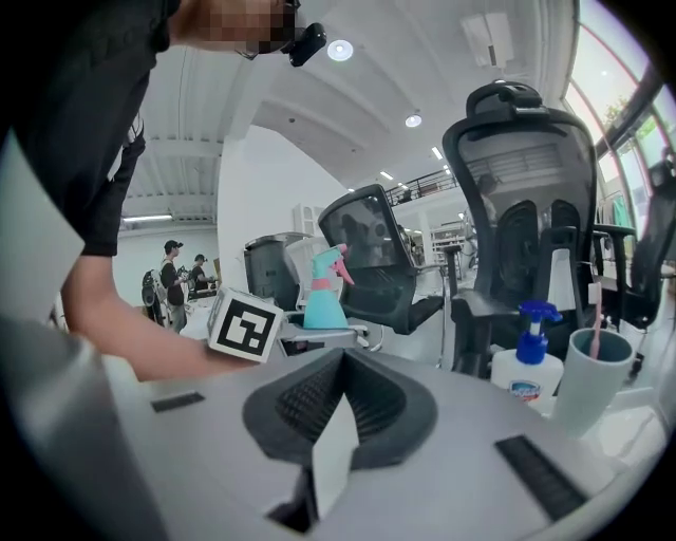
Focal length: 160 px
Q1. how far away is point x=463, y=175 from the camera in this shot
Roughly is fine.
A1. 0.34 metres.

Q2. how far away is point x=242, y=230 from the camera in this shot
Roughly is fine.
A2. 1.49 metres.

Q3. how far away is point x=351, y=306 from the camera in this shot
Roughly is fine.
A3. 0.87 metres.

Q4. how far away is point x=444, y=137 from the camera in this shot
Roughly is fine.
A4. 0.33 metres.

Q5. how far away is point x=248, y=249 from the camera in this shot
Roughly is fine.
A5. 1.46 metres.

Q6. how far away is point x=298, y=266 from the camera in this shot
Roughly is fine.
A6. 1.23 metres.

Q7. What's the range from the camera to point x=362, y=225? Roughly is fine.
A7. 0.66 metres.

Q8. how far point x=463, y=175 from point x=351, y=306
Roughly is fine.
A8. 0.76 metres.

